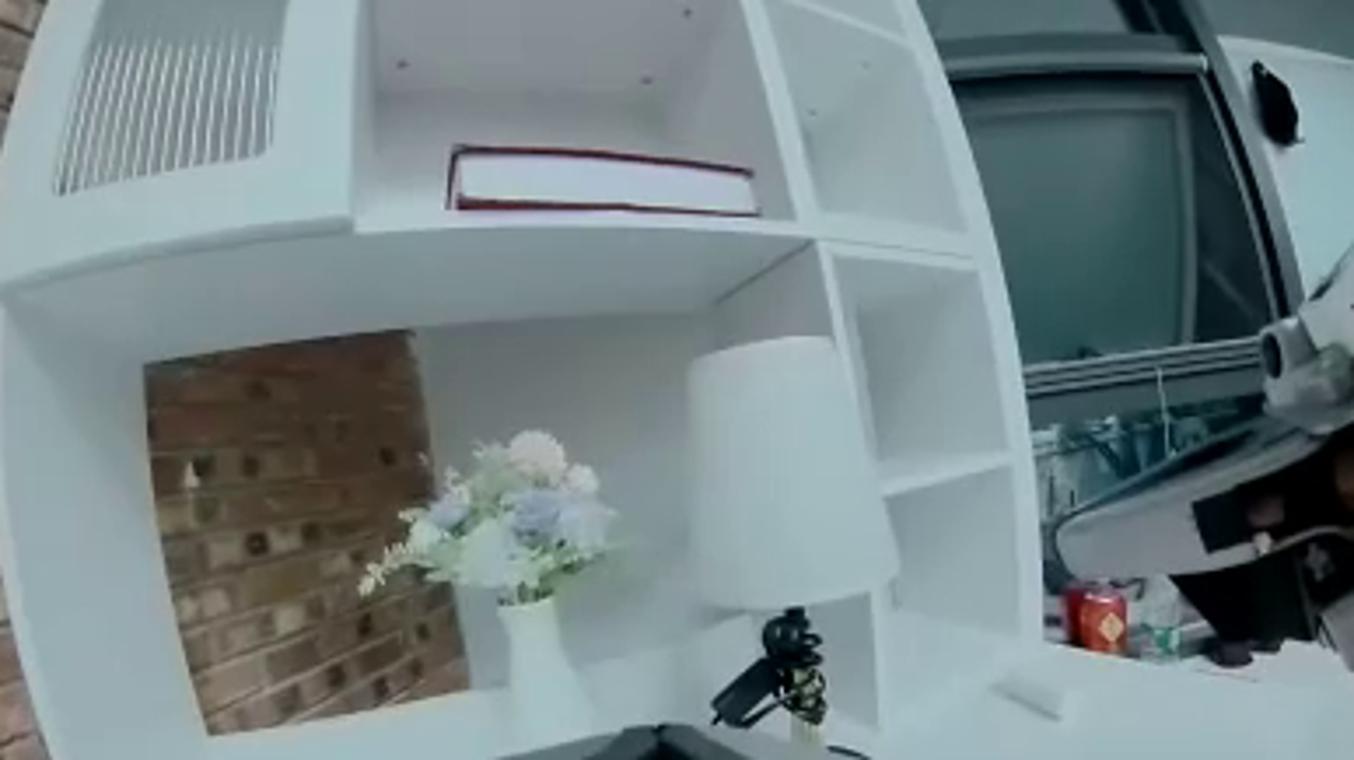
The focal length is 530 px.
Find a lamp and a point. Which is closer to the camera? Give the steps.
Lamp: pixel (781, 474), depth ≈ 32.9 cm
Point: pixel (656, 747), depth ≈ 9.9 cm
Depths: 9.9 < 32.9
Closer: point
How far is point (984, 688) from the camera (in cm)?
50.2
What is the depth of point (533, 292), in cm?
52.0
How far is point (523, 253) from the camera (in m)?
0.421
